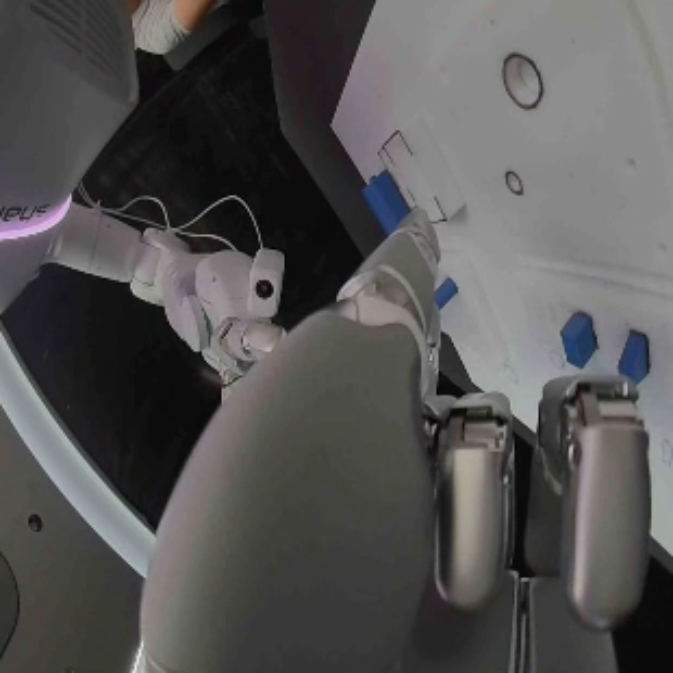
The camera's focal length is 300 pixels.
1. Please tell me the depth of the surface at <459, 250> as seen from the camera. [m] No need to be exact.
Around 0.25 m.
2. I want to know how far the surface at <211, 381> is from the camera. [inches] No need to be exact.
Close to 52 in.
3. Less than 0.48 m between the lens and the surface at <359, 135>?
Yep
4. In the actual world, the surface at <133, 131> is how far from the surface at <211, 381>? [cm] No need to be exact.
Estimated: 105 cm.
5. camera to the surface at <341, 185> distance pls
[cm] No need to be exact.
The surface at <341, 185> sits about 48 cm away.
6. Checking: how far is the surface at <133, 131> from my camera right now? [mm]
I'd estimate 1095 mm.
